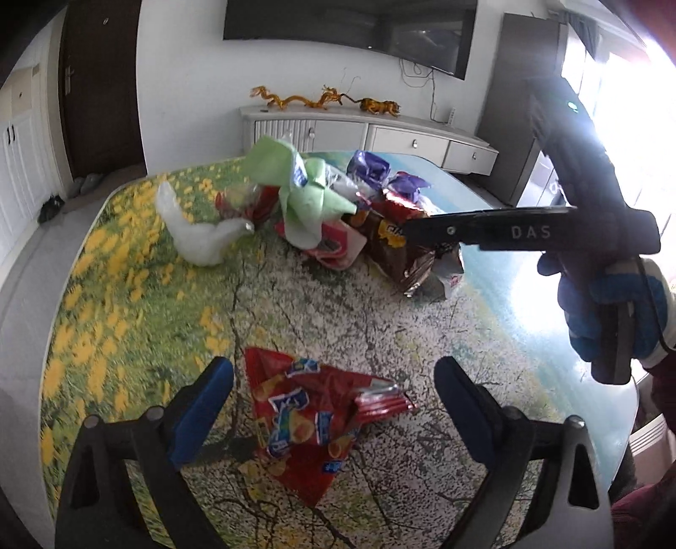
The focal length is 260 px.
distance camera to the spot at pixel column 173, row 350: 14.0 cm
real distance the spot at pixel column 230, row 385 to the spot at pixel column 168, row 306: 10.2 cm
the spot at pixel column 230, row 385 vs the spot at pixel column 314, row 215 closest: The spot at pixel column 230, row 385
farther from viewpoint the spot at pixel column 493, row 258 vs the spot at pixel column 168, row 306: The spot at pixel column 493, row 258
